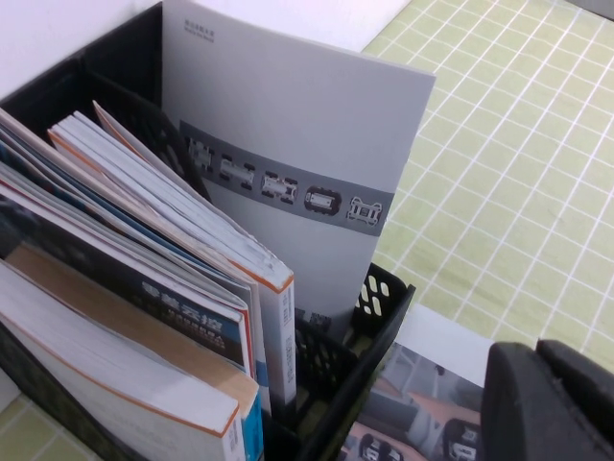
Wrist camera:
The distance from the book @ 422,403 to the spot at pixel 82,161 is 31.9 cm.
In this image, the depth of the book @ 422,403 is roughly 48.0 cm.
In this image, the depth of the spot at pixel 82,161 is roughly 36.0 cm.
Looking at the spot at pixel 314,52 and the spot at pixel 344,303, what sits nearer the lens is the spot at pixel 314,52.
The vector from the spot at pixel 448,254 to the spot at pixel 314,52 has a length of 33.6 cm.
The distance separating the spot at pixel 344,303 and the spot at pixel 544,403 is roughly 44.3 cm.
